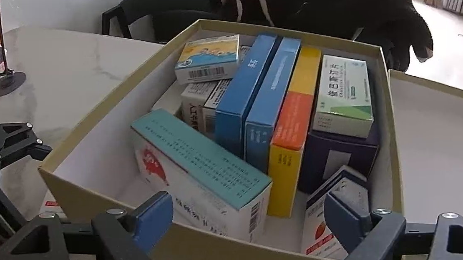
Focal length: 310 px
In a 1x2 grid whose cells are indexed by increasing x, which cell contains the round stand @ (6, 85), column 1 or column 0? Column 0.
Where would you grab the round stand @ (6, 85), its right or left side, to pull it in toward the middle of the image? Right.
